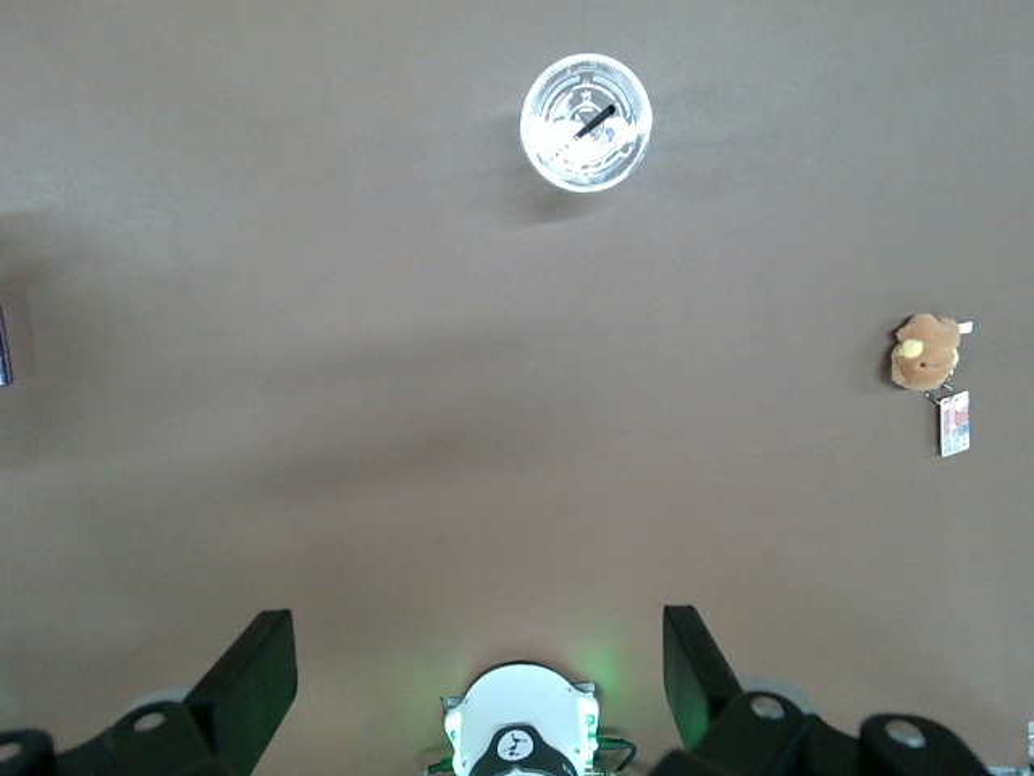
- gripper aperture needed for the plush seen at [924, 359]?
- Approximately 6.1 centimetres
